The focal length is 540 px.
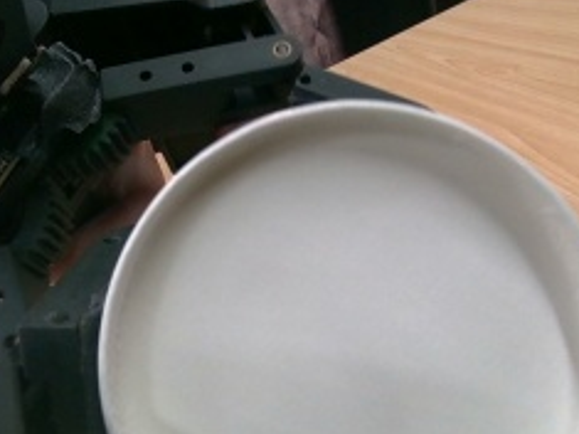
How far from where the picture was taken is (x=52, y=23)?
0.408 ft

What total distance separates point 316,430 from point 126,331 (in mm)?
27

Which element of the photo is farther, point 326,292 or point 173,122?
point 173,122

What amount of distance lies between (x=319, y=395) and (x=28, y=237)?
7.9 cm

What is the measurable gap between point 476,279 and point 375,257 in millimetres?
13

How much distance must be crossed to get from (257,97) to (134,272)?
72 mm

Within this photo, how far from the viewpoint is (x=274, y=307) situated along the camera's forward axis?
0.221 ft

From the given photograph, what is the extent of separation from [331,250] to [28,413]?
1.58 inches

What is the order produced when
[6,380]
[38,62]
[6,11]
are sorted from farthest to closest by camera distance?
[38,62] → [6,11] → [6,380]

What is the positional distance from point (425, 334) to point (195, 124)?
85 mm

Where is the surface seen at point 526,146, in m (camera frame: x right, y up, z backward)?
(0.146, 0.043, -0.330)

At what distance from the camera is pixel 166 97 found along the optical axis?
123 mm

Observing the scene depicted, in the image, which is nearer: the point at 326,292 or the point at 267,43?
the point at 326,292

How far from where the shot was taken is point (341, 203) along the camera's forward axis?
69 mm

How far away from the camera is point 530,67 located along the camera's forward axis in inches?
16.06

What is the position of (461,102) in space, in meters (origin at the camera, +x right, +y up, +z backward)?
(0.128, 0.085, -0.399)

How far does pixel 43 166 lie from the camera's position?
11.7 centimetres

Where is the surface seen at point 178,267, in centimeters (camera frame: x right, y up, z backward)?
(-1.4, -0.6, -6.9)

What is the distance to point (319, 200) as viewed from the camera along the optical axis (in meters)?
0.069

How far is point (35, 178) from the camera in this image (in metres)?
0.117

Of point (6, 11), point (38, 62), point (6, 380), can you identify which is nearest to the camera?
point (6, 380)

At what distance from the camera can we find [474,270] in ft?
0.221
